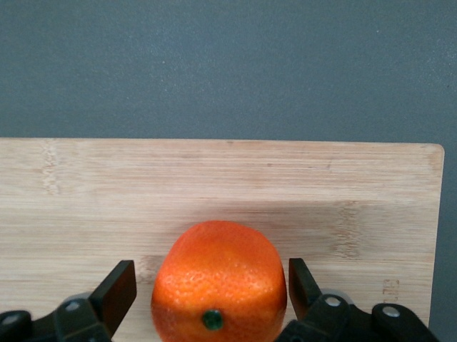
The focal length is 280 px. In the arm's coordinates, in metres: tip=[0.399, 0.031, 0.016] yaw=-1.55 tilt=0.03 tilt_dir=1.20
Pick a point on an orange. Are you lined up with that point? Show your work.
Orange: at (219, 291)
Spot straight below the gripper: (213, 278)
Error right in the picture ≈ 0.007 m
Error up in the picture ≈ 0.017 m (as if seen from straight overhead; perspective puts the point's pixel below the landing spot)
Picture right, in the arm's axes = (cos(yaw), sin(yaw)) = (cos(-1.55), sin(-1.55)) = (0.021, -1.000)
Picture up, in the arm's axes = (-sin(yaw), cos(yaw)) = (1.000, 0.021)
Move = error right * picture right + error up * picture up = 0.007 * (0.021, -1.000) + 0.017 * (1.000, 0.021) = (0.017, -0.007) m
Target = tip + move = (0.399, 0.031) + (0.017, -0.007) = (0.416, 0.024) m
Distance to move = sqrt(0.017^2 + (-0.007)^2) = 0.018 m
Lined up (within 0.02 m)? 0.018 < 0.02, so yes
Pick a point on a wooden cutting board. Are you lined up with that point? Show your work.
Wooden cutting board: at (88, 204)
Spot straight below the gripper: (213, 278)
Error right in the picture ≈ -0.078 m
Error up in the picture ≈ 0.044 m
Picture right, in the arm's axes = (cos(yaw), sin(yaw)) = (cos(-1.55), sin(-1.55)) = (0.021, -1.000)
Picture up, in the arm's axes = (-sin(yaw), cos(yaw)) = (1.000, 0.021)
Move = error right * picture right + error up * picture up = -0.078 * (0.021, -1.000) + 0.044 * (1.000, 0.021) = (0.042, 0.079) m
Target = tip + move = (0.399, 0.031) + (0.042, 0.079) = (0.441, 0.110) m
Distance to move = sqrt(0.042^2 + 0.079^2) = 0.089 m
Lined up (within 0.02 m)? 0.089 >= 0.02, so no
